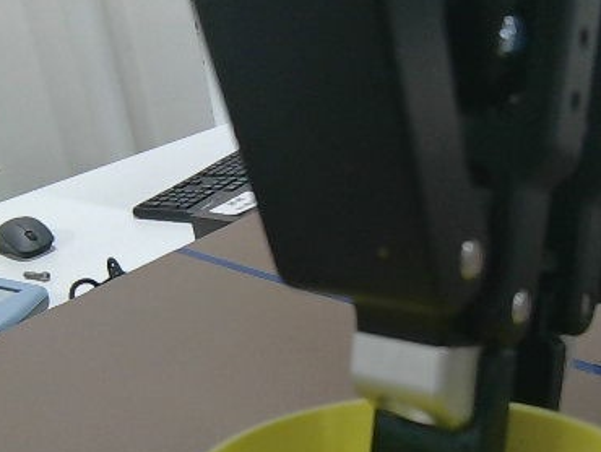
delta depth the spot at pixel column 60, row 205 vs the spot at pixel column 457, row 298 in centimetres?
117 cm.

How distant is the spot at pixel column 559, row 374 from the spot at pixel column 60, row 205 in centimetres?
approx 120 cm

Of the spot at pixel column 559, row 374 and the spot at pixel column 476, row 410, which lies nearer to the camera?
The closer one is the spot at pixel column 476, row 410.

Distance of the spot at pixel column 291, row 246 from the lens in centimetres?
That's 13 cm.

what is distance of the spot at pixel column 453, row 143 to the camera
(Unit: centimetres)
That's 12 cm.

For this image, determine the depth of the spot at pixel column 134, row 44. (Unit: centimetres)
248 cm.

